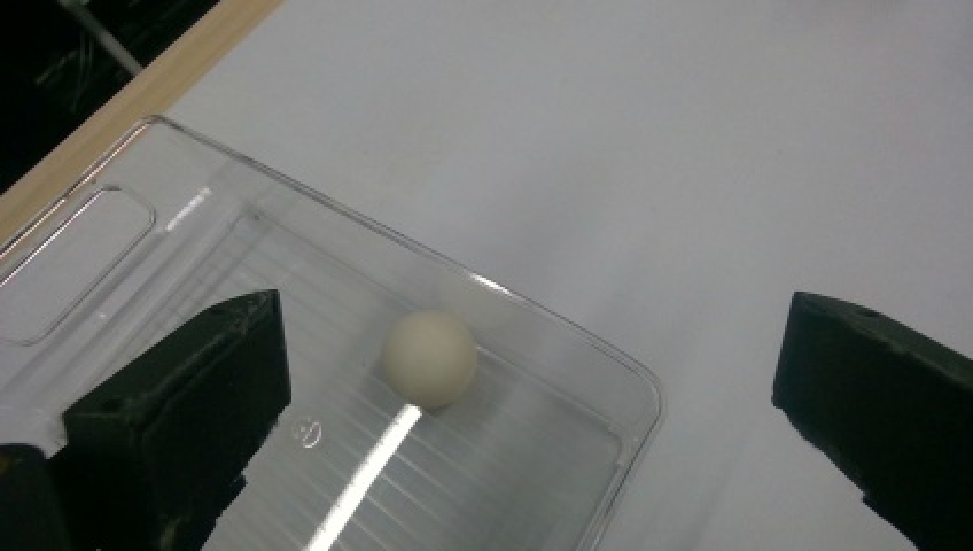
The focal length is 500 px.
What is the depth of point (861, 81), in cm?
26.9
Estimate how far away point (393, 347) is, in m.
0.205
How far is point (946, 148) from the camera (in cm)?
24.4
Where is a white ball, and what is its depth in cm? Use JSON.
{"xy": [430, 345], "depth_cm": 20.2}
